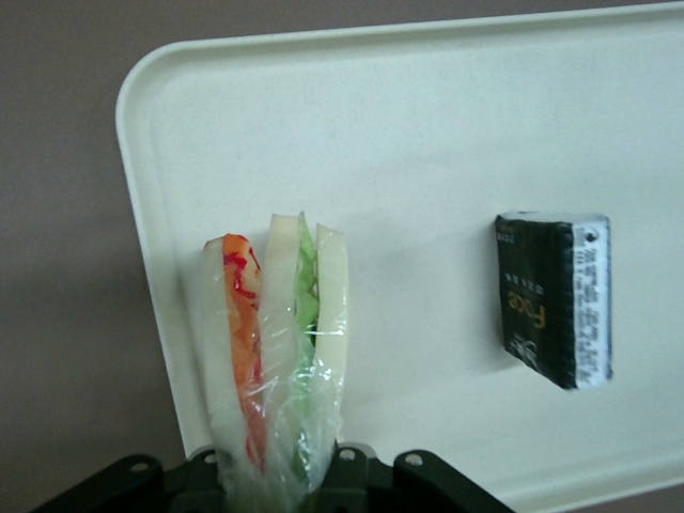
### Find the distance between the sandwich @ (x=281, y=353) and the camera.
Depth: 4.5 in.

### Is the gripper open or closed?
Closed around the sandwich

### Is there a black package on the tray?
Yes, a black package is on the tray.

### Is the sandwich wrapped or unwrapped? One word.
Wrapped

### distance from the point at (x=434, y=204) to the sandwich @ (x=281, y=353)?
5.4 in

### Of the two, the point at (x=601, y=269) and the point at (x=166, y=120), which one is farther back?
The point at (x=166, y=120), it's more distant.

